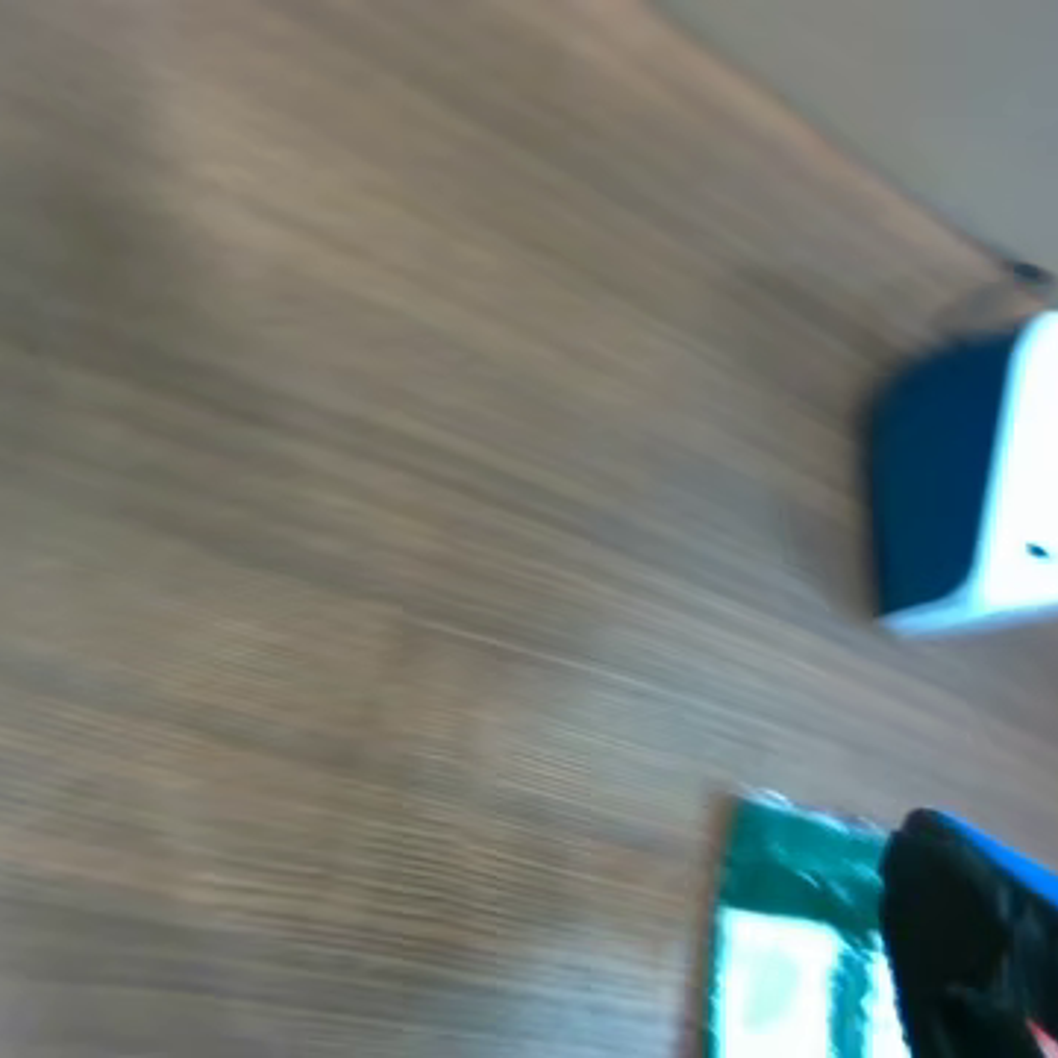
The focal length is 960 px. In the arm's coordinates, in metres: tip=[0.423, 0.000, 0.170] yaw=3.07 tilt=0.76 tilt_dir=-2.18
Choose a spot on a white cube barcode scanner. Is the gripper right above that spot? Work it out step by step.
White cube barcode scanner: at (1021, 427)
Where the gripper would land: (104, 762)
Error right in the picture ~ 0.302 m
Error up in the picture ~ 0.116 m
Picture right, in the arm's axes = (cos(yaw), sin(yaw)) = (cos(3.07), sin(3.07)) = (-0.997, 0.072)
Picture up, in the arm's axes = (-sin(yaw), cos(yaw)) = (-0.072, -0.997)
Move = error right * picture right + error up * picture up = 0.302 * (-0.997, 0.072) + 0.116 * (-0.072, -0.997) = (-0.309, -0.094) m
Target = tip + move = (0.423, 0.000) + (-0.309, -0.094) = (0.114, -0.094) m
Length of the move = sqrt((-0.309)**2 + (-0.094)**2) = 0.323 m
Lined up (within 0.02 m)? 0.323 >= 0.02, so no
